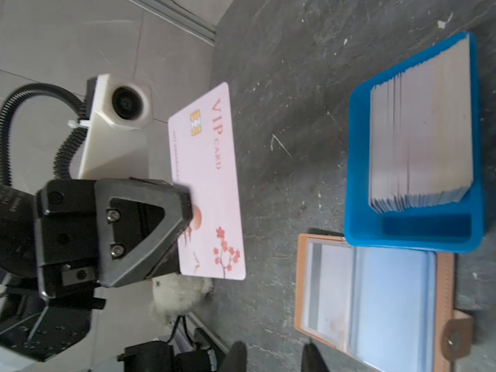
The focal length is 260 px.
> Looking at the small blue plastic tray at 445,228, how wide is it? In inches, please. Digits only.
3.8
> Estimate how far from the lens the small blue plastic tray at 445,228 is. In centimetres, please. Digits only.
19.8
